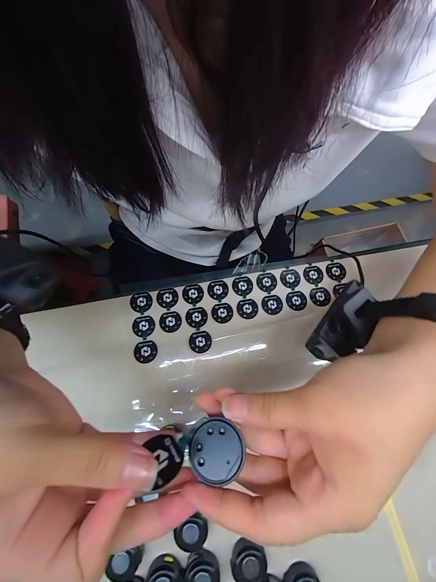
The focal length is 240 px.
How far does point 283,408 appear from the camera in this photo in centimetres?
11.8

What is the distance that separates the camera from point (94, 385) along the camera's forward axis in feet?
0.783

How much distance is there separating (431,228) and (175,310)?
1.392 m

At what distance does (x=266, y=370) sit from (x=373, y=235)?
820 millimetres

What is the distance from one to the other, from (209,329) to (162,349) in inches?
2.15

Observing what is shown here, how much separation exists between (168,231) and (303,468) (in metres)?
0.293

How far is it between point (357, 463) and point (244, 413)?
52 mm

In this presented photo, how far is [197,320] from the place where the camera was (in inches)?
10.36

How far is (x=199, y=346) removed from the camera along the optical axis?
9.95 inches

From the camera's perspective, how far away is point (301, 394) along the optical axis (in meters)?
0.116

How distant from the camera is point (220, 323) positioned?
0.862 feet

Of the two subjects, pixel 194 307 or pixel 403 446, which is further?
pixel 194 307

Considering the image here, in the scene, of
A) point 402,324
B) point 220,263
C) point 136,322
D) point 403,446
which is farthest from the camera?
point 220,263

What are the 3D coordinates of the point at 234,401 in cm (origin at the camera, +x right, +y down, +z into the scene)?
(0.9, 6.0, 12.8)

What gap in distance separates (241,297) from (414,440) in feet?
0.628

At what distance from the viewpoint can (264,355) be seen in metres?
0.260

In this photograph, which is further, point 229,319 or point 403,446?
point 229,319

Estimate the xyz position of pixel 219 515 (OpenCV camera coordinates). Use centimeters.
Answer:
(0.1, 10.1, 10.7)

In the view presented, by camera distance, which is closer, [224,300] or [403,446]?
[403,446]

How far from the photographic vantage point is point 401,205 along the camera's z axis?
122.7 cm

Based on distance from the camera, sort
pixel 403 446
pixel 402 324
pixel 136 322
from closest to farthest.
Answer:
pixel 403 446 → pixel 402 324 → pixel 136 322

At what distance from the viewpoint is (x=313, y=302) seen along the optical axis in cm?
27.5

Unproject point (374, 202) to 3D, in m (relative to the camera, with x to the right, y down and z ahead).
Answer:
(0.835, -0.472, 1.267)
